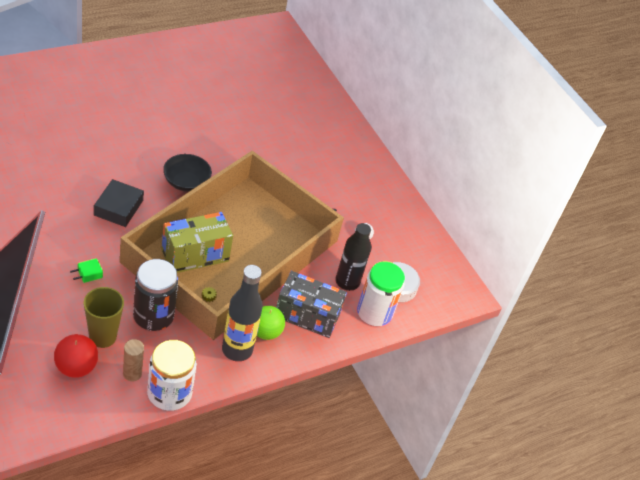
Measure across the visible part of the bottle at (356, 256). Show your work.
Actual size ≈ 5.0 cm
Edges: (343, 252), (367, 260)
Apparent size = sqrt((367 - 343)^2 + (260 - 252)^2) = 25 px
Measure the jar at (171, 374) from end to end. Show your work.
Actual size ≈ 12.9 cm
Edges: (168, 409), (175, 340)
Apparent size = sqrt((175 - 168)^2 + (409 - 340)^2) = 69 px
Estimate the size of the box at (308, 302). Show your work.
Actual size ≈ 12.3 cm
Edges: (280, 292), (339, 315)
Apparent size = sqrt((339 - 280)^2 + (315 - 292)^2) = 63 px
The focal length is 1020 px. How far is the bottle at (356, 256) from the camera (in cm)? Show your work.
Depth = focal length * actual size / apparent size = 1020 * 5.0 / 25 = 204.0 cm
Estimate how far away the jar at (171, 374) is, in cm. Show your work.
Depth = focal length * actual size / apparent size = 1020 * 12.9 / 69 = 190.7 cm
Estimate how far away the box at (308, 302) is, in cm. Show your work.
Depth = focal length * actual size / apparent size = 1020 * 12.3 / 63 = 199.1 cm
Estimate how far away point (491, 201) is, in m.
2.075
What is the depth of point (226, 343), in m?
1.905
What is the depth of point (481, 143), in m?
2.058
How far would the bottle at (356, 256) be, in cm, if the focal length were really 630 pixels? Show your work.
Depth = focal length * actual size / apparent size = 630 * 5.0 / 25 = 126.0 cm
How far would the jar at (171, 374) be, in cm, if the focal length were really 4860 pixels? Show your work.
Depth = focal length * actual size / apparent size = 4860 * 12.9 / 69 = 908.6 cm
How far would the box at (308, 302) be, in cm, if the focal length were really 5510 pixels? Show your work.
Depth = focal length * actual size / apparent size = 5510 * 12.3 / 63 = 1075.8 cm
